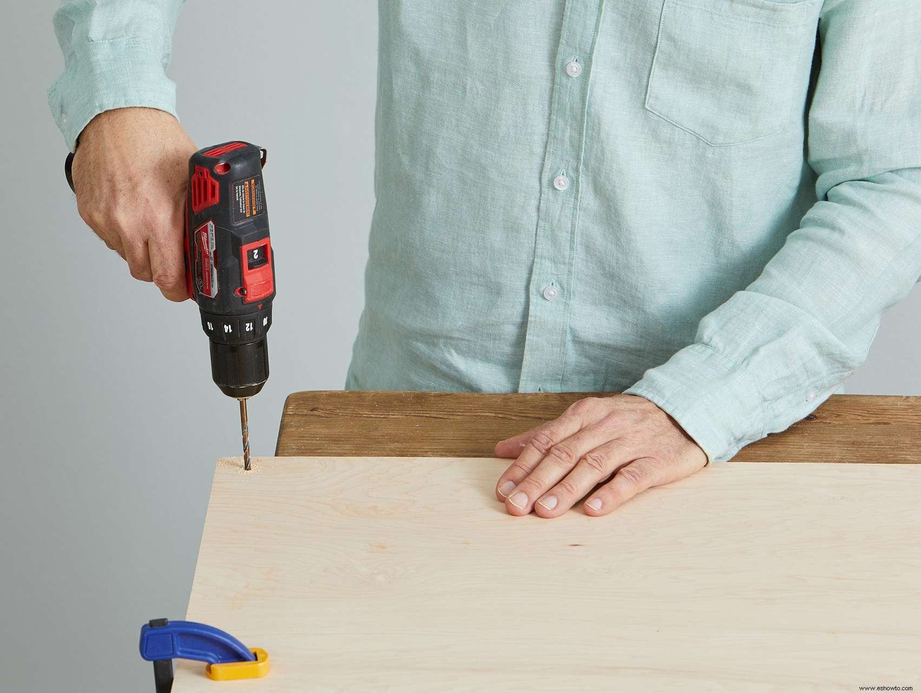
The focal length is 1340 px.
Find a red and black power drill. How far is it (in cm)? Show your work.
Location: (230, 263)
Opposite edges: (216, 148), (247, 468)
Size in the image = sqrt((247 - 216)^2 + (468 - 148)^2) = 321 px
Real size ≈ 23.3 cm
Distance = focal length * real size / size in the image = 1340 * 23.3 / 321 = 97.3 cm
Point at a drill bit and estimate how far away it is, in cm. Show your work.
Location: (245, 433)
Opposite edges: (242, 397), (248, 471)
Size in the image = sqrt((248 - 242)^2 + (471 - 397)^2) = 74 px
Real size ≈ 5.7 cm
Distance = focal length * real size / size in the image = 1340 * 5.7 / 74 = 103.2 cm
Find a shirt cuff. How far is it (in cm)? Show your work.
Location: (706, 399)
Opposite edges: (658, 366), (763, 436)
Size in the image = sqrt((763 - 658)^2 + (436 - 366)^2) = 126 px
Real size ≈ 9.7 cm
Distance = focal length * real size / size in the image = 1340 * 9.7 / 126 = 103.2 cm
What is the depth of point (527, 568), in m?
0.925
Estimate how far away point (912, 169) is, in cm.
106.2
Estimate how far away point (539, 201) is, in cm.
110.3
